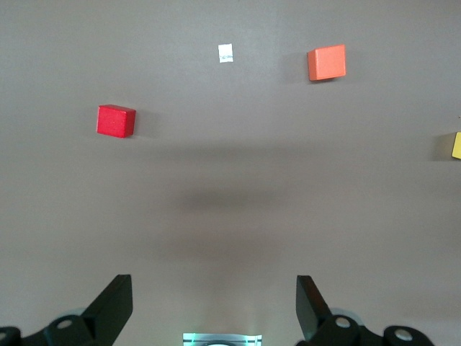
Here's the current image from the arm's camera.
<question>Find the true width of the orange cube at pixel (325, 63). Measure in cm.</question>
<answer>6.3 cm</answer>
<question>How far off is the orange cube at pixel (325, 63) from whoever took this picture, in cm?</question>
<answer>46.5 cm</answer>
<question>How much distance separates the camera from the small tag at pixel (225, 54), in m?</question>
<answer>0.501 m</answer>
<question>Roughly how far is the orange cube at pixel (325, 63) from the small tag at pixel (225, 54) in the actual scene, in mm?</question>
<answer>176 mm</answer>
